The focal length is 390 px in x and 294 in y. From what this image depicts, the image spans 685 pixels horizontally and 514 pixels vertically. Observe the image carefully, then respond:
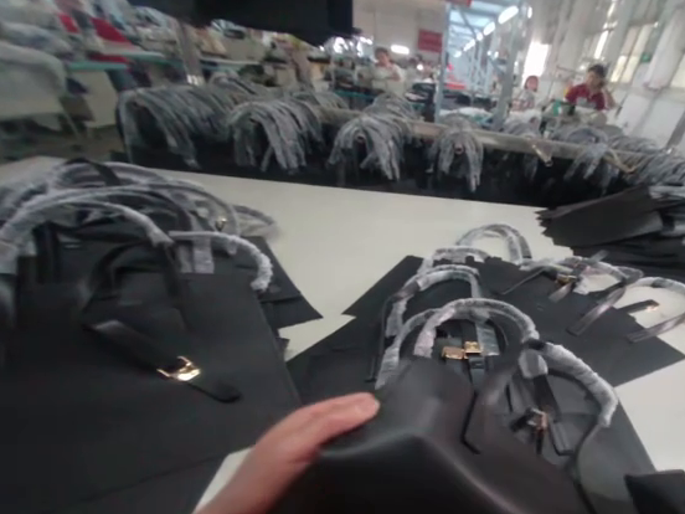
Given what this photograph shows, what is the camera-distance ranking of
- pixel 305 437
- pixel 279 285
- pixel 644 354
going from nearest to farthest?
pixel 305 437
pixel 644 354
pixel 279 285

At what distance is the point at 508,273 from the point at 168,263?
528mm

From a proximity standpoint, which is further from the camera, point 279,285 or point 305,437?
point 279,285

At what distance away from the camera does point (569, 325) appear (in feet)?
1.865

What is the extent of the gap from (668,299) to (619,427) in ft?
1.494

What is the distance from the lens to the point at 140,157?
5.216 ft

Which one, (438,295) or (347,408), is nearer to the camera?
(347,408)

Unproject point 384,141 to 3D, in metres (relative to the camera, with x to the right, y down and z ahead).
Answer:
(0.147, -0.503, 1.413)

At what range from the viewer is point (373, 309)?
2.226ft

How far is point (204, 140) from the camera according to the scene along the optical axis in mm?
1537

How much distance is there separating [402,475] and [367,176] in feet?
4.387

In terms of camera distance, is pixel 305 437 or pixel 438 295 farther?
pixel 438 295

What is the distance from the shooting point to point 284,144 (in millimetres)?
1447

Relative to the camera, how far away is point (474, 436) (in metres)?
0.244

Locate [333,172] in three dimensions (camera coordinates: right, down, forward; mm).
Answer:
(-11, -366, 1461)

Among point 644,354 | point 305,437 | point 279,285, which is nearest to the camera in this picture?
point 305,437

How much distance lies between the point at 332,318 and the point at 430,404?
1.335 ft

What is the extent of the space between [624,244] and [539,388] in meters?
0.673

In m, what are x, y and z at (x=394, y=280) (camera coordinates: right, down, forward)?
(0.099, 0.060, 0.796)

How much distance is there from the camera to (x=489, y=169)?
6.107 ft

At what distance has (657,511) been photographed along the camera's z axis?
0.213 meters

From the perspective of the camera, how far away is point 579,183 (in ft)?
5.486

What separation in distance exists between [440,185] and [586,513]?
151.7 cm
